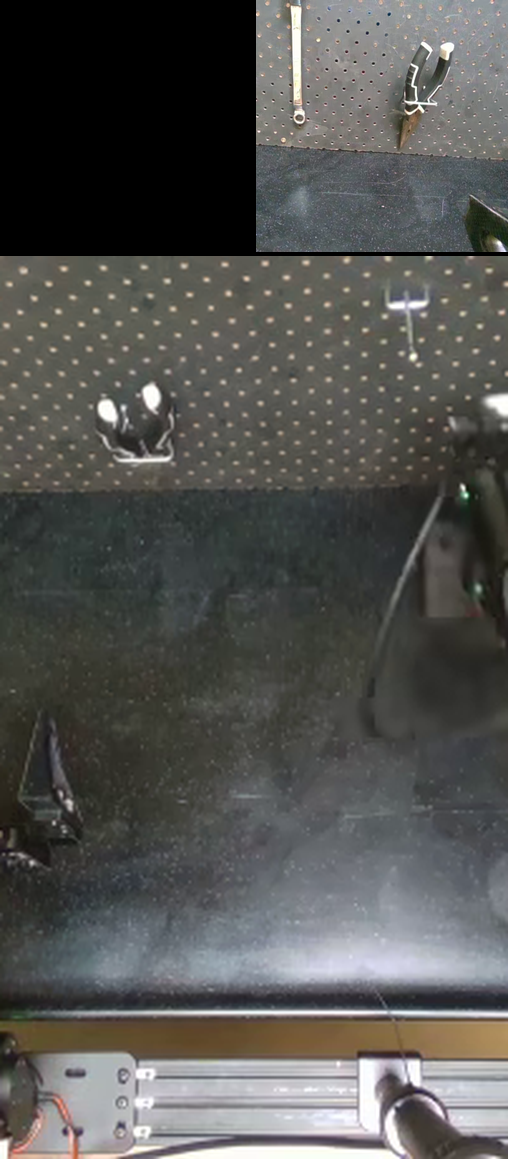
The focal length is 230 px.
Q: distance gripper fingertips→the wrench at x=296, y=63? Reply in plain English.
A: It measures 26.1 cm.
